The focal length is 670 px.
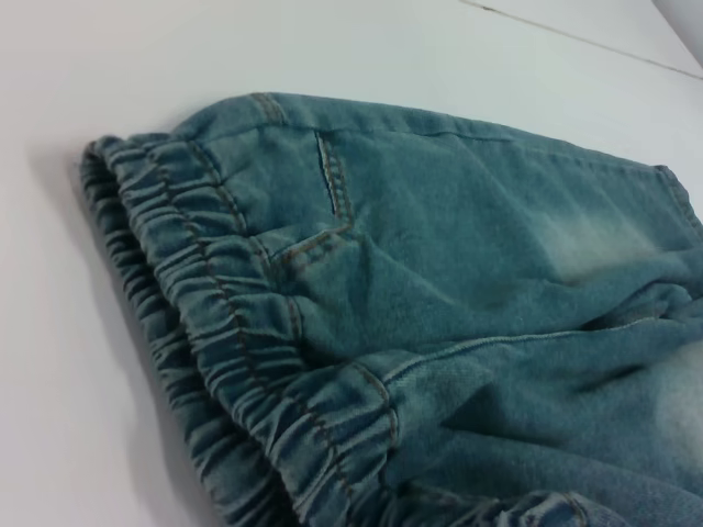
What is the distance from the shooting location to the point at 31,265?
210mm

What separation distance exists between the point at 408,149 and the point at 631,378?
0.158 metres

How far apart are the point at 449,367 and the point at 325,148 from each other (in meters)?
0.121

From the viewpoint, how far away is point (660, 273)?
0.374 meters

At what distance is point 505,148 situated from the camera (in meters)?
0.427

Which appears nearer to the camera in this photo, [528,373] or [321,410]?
[321,410]

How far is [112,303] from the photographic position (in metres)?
0.218

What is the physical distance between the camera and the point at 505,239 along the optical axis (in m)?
0.364

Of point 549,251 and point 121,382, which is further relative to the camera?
point 549,251

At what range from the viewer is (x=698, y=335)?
14.11 inches

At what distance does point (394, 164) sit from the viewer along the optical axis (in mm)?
338

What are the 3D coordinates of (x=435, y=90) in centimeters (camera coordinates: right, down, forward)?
(5.8, -11.3, 42.7)

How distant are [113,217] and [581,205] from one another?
1.062 feet

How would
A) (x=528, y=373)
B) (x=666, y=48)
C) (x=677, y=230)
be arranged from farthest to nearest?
1. (x=666, y=48)
2. (x=677, y=230)
3. (x=528, y=373)

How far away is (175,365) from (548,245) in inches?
9.95

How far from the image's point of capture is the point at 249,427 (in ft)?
0.660

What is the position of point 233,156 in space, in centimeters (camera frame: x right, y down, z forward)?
(-4.4, -4.4, 26.5)

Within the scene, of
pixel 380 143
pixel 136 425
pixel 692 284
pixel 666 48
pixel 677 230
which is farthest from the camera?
pixel 666 48

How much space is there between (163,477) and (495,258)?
8.43 inches

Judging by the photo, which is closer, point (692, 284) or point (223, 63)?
point (223, 63)

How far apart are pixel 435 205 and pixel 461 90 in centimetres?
14.0

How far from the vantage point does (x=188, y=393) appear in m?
0.208

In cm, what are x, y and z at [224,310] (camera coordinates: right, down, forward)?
(-3.9, 1.4, 21.6)
